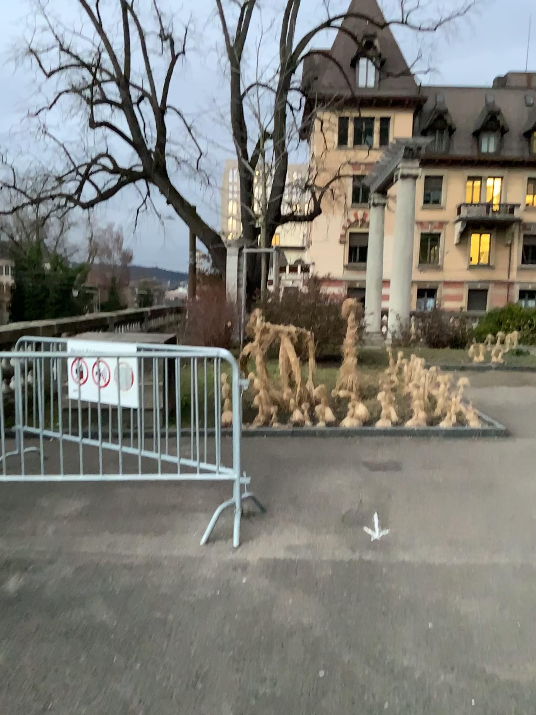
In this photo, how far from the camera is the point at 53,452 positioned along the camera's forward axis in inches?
173

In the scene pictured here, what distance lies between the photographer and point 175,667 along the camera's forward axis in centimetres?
234

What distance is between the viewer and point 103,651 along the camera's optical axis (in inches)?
97.2

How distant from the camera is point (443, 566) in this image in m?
3.15

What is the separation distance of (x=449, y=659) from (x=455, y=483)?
89.6 inches

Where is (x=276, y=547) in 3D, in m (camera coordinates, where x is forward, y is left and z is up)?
(3.44, -0.05, -1.15)

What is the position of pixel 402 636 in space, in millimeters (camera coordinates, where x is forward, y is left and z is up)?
(2521, -574, -1220)

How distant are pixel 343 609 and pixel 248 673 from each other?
620mm

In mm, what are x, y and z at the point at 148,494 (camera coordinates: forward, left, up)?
(4324, 867, -1055)

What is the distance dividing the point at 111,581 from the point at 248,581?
711mm

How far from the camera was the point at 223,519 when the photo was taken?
3.78m

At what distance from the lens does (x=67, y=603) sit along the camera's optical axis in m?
2.86

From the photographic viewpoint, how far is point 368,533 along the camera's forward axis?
141 inches

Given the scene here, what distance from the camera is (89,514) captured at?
3959 millimetres

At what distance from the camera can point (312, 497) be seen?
14.0ft
